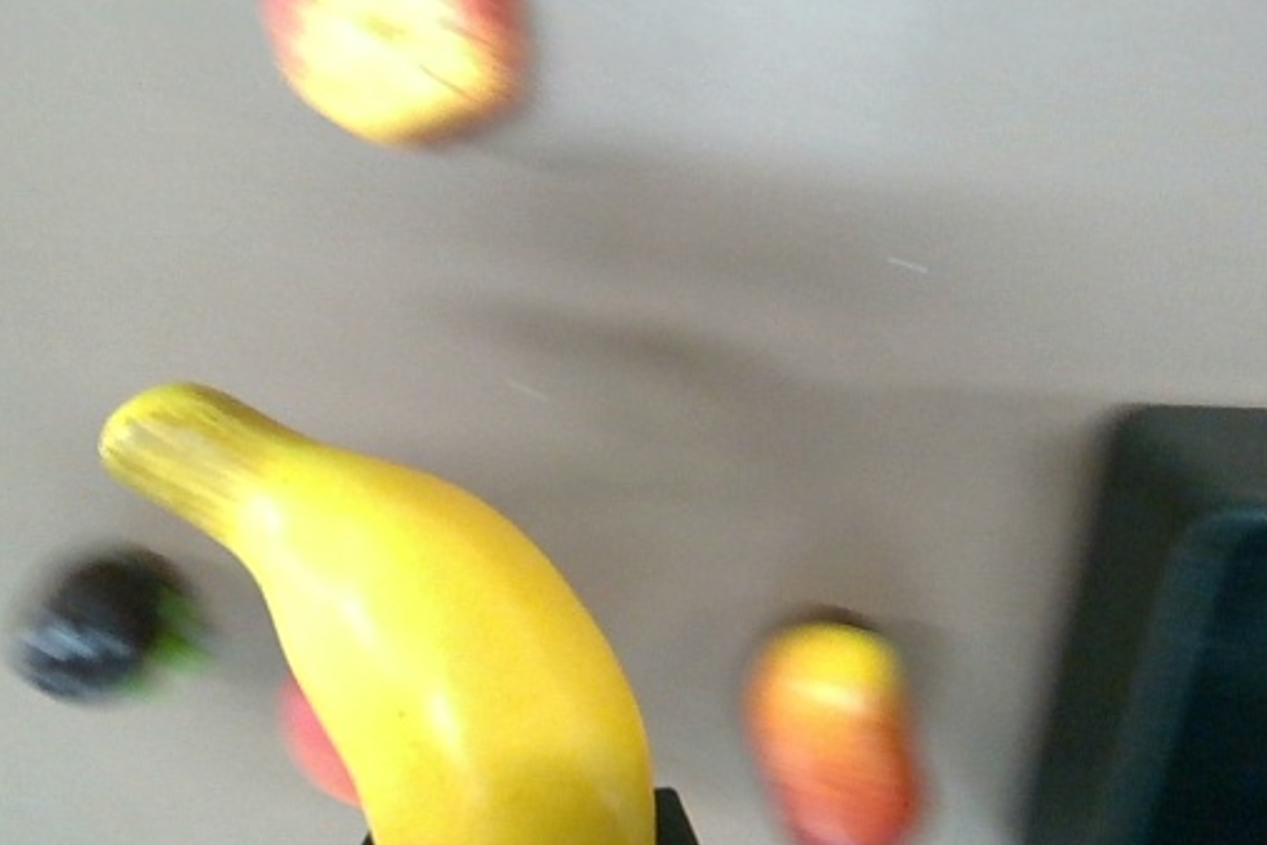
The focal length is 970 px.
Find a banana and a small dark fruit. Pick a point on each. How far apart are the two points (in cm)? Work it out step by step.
Banana: at (456, 741), depth ≈ 11.5 cm
Small dark fruit: at (103, 626), depth ≈ 39.1 cm
Offset in the image plane ≈ 18.7 cm
Depth offset = 39.1 - 11.5 = 27.6 cm
Total distance = sqrt(offset in the image plane^2 + depth offset^2) = sqrt(18.7^2 + 27.6^2) = 33.3 cm
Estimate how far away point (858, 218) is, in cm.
32.7
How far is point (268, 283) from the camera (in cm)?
36.2
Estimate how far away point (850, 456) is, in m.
0.364
